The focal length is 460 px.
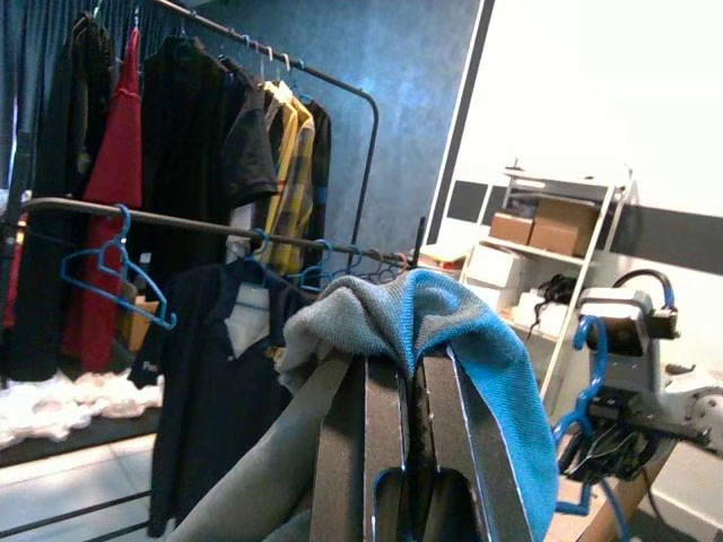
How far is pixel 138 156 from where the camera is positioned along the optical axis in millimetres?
953

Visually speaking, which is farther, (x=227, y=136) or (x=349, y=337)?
(x=227, y=136)

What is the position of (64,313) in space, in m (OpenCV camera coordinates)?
(-0.584, 0.089, 0.886)

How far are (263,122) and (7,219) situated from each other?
56.0cm

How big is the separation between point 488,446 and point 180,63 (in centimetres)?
114.5

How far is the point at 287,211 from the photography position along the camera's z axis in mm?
1166

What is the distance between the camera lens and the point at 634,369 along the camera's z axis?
37.8 centimetres

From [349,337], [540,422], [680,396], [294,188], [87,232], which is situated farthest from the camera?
[294,188]

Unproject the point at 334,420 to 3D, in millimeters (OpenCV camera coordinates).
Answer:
(-5, 26, 78)

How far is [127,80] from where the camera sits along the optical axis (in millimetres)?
961

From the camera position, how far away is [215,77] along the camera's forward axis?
1.030 m

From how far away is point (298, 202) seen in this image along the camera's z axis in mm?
1177

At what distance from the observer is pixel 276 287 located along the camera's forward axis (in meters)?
1.025

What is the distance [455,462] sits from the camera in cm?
6.7

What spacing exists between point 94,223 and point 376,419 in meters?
0.934

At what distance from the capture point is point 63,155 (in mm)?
909

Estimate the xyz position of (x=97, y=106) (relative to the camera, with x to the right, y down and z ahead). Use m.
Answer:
(-0.564, -0.342, 0.962)

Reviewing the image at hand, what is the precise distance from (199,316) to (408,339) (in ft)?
3.183

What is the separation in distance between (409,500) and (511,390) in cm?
6.1

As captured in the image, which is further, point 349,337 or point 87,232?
point 87,232

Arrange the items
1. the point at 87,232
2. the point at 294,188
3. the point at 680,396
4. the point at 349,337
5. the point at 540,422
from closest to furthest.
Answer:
1. the point at 349,337
2. the point at 540,422
3. the point at 680,396
4. the point at 87,232
5. the point at 294,188

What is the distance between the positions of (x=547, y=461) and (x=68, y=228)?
92.8 centimetres

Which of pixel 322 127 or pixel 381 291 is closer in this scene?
pixel 381 291
